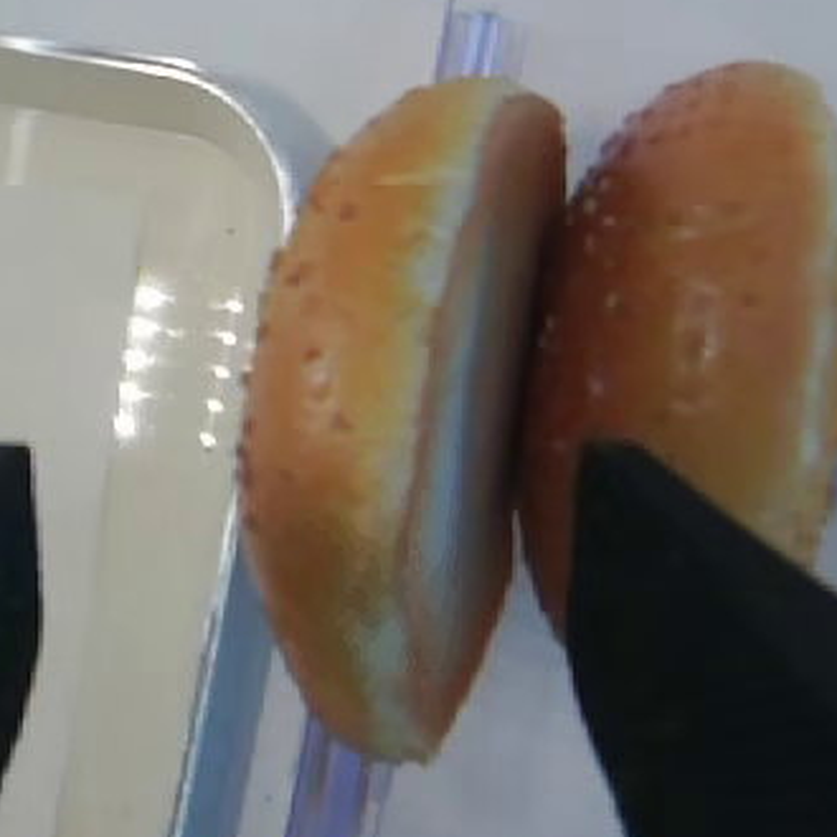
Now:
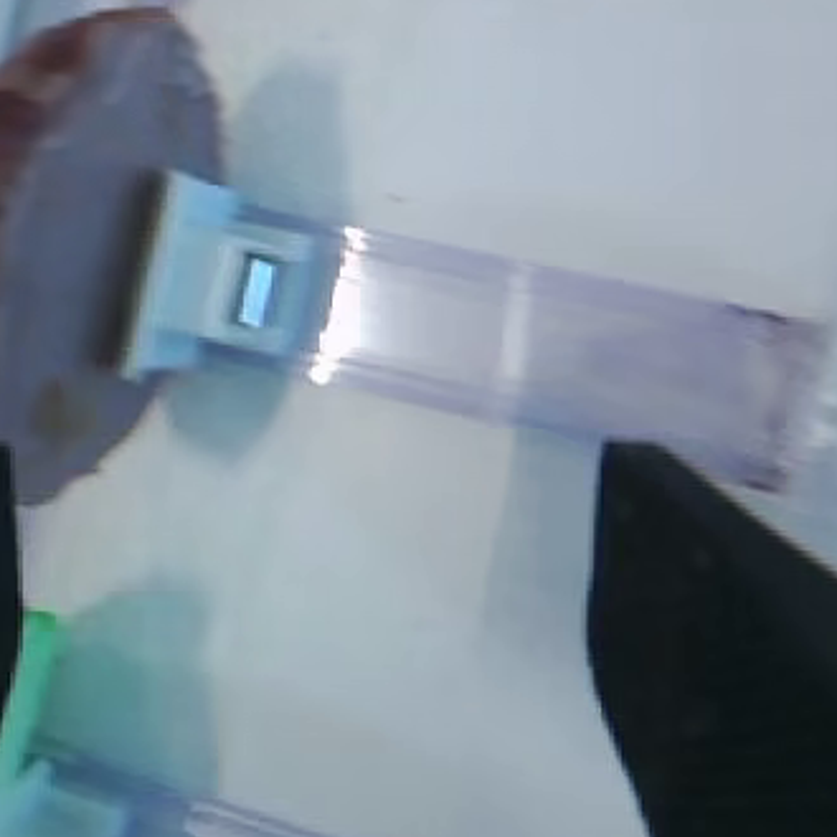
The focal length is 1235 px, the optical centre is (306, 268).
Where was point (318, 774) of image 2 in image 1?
out of view
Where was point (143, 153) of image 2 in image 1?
out of view
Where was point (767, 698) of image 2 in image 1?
on the gripper
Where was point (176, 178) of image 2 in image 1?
out of view
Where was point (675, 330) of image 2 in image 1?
out of view
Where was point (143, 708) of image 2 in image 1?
out of view
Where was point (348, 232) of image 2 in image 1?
out of view
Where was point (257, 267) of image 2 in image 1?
out of view
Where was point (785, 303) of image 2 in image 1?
out of view
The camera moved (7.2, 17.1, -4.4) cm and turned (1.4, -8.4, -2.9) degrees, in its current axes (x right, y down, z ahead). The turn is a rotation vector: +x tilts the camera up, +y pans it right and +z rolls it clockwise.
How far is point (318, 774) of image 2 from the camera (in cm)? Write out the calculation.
Match in image 1: out of view, so can't triangulate
Depth ~ 26.0 cm
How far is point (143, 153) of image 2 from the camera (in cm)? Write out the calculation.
Match in image 1: out of view, so can't triangulate
Depth ~ 22.1 cm
